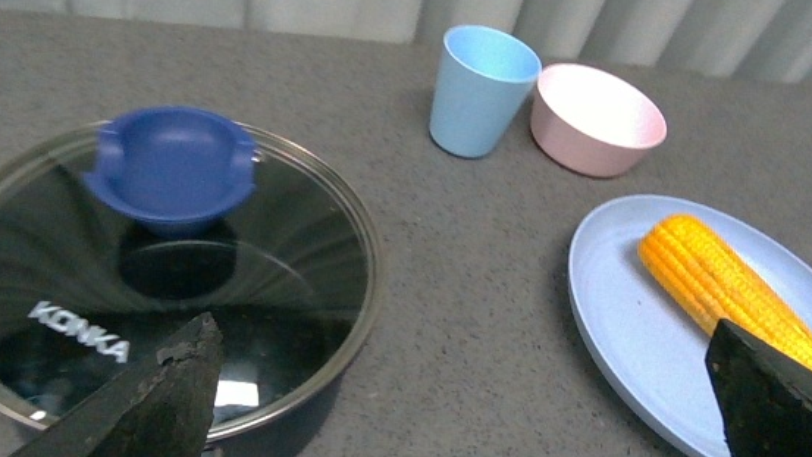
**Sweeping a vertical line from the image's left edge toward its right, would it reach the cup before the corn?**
Yes

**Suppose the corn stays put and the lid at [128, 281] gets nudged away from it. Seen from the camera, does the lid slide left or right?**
Left

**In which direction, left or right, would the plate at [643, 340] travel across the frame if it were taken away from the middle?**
Right

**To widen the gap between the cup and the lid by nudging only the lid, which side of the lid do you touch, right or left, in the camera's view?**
Right

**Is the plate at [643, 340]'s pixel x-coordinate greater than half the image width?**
Yes

